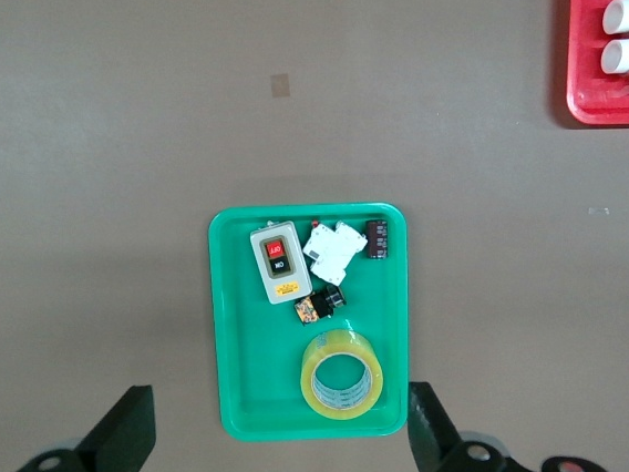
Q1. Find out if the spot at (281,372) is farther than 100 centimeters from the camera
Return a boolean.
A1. false

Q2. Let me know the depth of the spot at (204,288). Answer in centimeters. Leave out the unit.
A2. 60.7

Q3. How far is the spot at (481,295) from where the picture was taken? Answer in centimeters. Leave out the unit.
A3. 61.6

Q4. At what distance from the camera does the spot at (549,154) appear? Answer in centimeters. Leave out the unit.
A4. 58.8

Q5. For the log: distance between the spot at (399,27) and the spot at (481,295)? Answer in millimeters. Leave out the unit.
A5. 386

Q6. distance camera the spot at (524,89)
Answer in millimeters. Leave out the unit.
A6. 575

